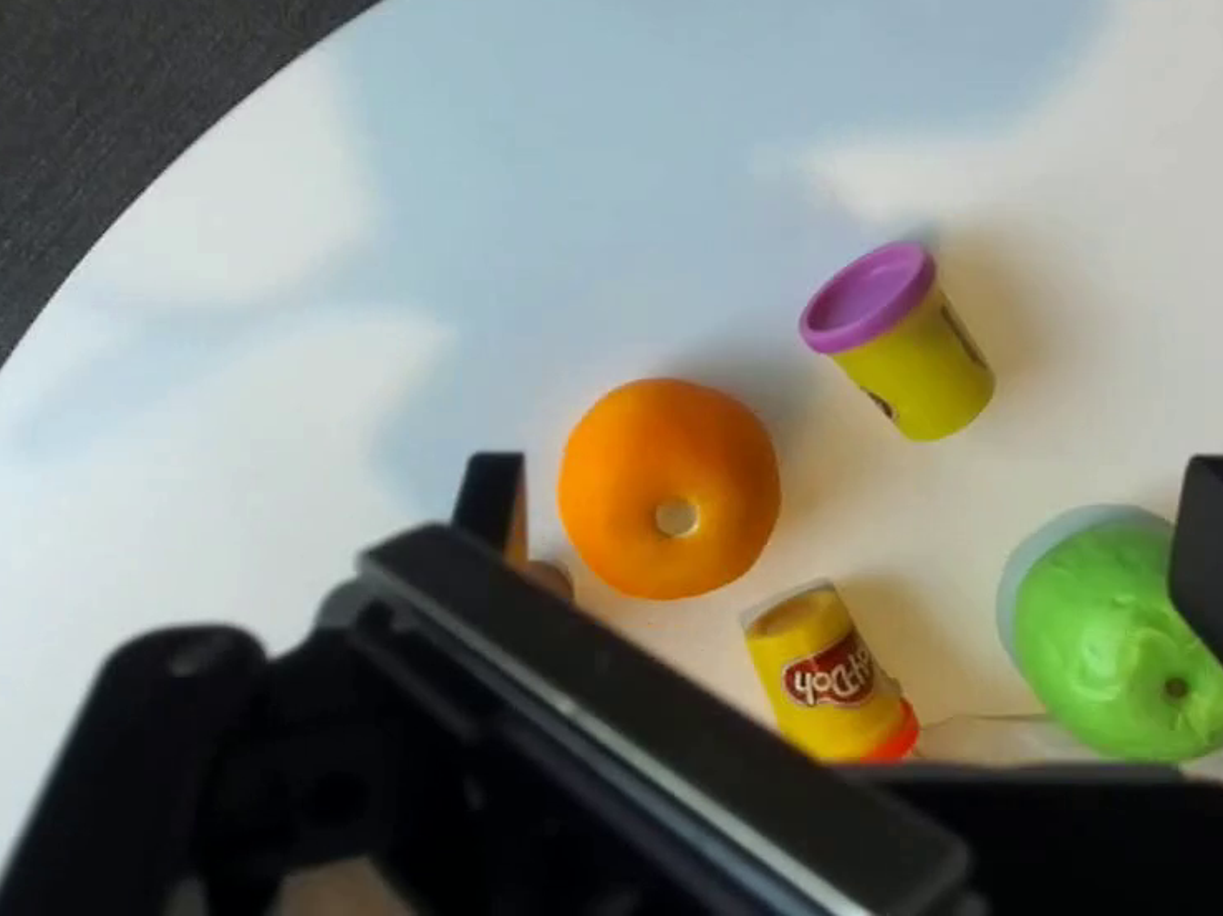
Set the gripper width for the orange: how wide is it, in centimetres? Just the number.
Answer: 7.4
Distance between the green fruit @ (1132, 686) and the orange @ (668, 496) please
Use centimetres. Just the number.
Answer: 16.1
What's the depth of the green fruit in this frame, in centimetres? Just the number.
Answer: 39.1
